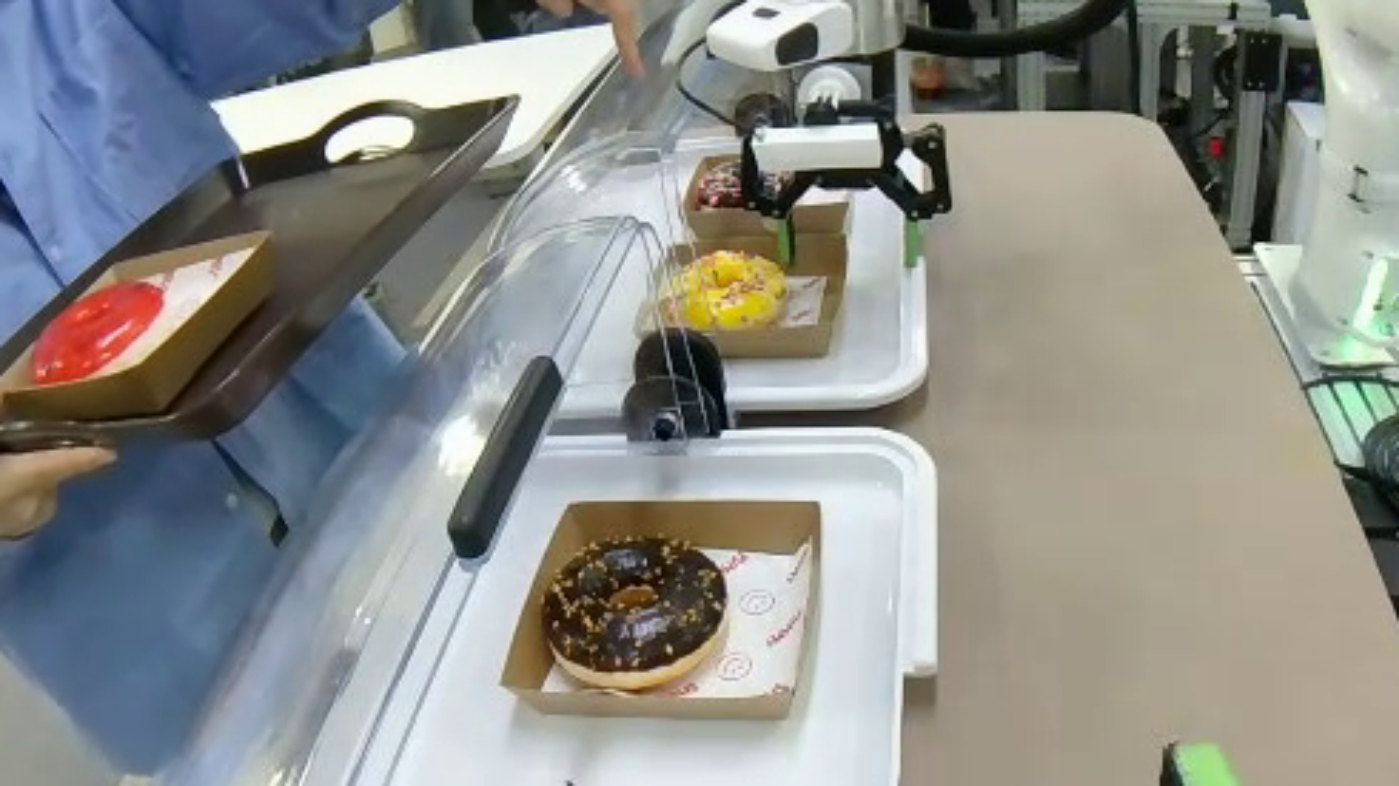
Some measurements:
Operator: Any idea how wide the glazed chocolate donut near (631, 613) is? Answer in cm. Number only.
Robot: 8.9
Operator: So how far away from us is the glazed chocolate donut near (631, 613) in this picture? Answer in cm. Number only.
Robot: 49.8
